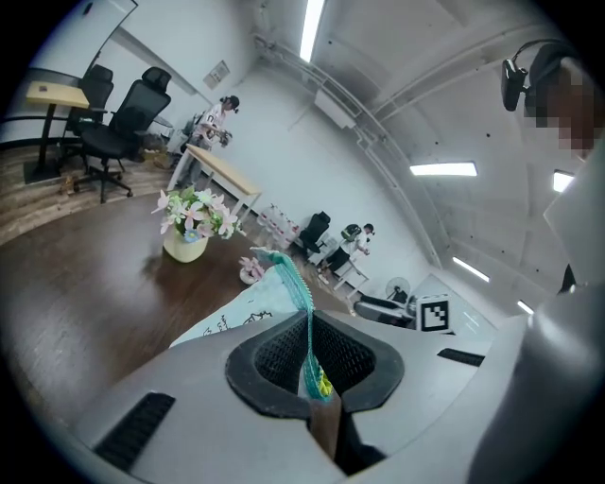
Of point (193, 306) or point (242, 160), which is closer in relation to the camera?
point (193, 306)

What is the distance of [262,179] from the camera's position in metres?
3.028

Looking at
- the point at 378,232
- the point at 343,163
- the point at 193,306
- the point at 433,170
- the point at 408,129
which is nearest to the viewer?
the point at 193,306

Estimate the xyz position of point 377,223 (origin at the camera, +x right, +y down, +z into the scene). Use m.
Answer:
(1.923, -0.494, 3.680)

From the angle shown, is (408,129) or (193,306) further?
(408,129)

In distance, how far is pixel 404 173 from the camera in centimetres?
309.4

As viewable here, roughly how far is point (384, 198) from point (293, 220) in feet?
8.082

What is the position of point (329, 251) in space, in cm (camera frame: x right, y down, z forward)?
(53.5, 25.2, 343.5)

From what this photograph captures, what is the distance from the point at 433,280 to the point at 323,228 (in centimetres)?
470.0

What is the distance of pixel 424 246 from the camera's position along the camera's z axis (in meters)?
4.169

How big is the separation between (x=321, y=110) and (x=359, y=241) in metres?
3.124

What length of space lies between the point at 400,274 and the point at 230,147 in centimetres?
622.2

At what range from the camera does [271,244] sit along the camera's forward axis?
2755 mm

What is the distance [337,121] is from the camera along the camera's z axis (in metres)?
2.510

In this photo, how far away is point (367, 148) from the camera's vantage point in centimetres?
257.8

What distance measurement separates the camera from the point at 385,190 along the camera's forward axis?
11.112 ft

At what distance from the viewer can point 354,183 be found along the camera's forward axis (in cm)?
326.8
